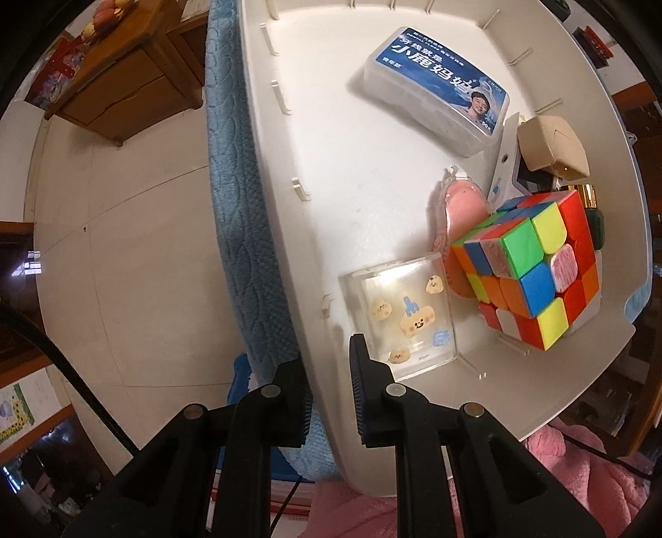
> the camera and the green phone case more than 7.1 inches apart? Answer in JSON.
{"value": null}
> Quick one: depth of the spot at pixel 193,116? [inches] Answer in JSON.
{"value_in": 31.5}
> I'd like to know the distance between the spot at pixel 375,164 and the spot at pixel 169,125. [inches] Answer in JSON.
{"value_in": 44.6}
